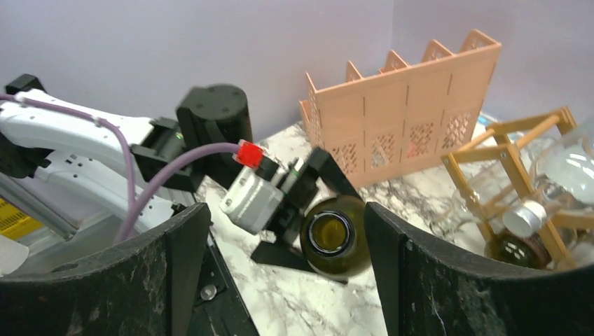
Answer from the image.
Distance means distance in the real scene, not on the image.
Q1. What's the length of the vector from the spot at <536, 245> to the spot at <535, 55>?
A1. The estimated distance from the spot at <535, 55> to the spot at <536, 245> is 421 millimetres.

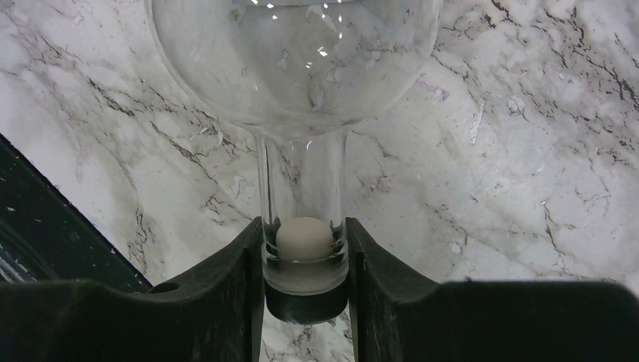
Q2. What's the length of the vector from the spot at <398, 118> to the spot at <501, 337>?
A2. The estimated distance from the spot at <501, 337> to the spot at <398, 118> is 135 millimetres.

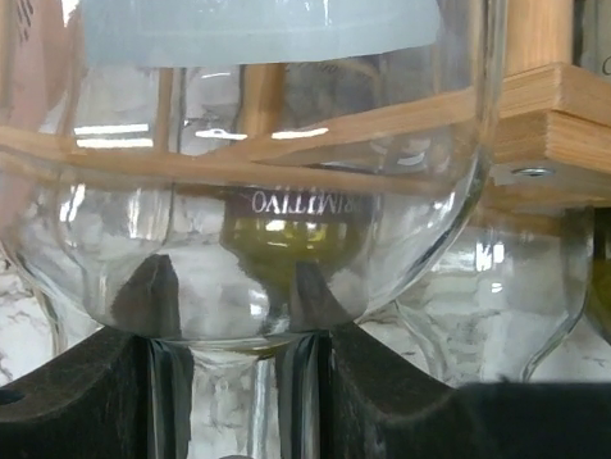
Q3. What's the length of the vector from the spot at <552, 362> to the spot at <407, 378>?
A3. The estimated distance from the spot at <407, 378> to the spot at <552, 362> is 266 millimetres.

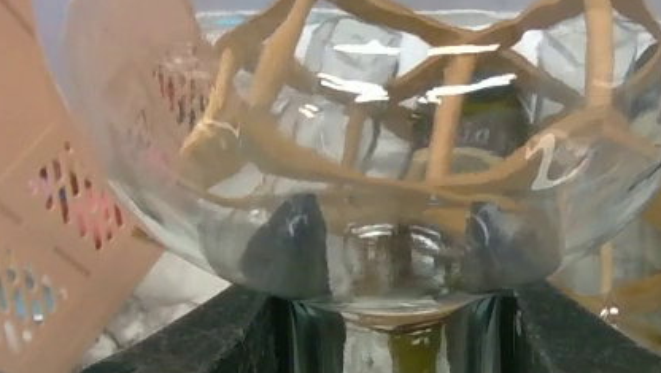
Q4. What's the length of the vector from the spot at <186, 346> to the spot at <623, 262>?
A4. The estimated distance from the spot at <623, 262> to the spot at <186, 346> is 270 millimetres.

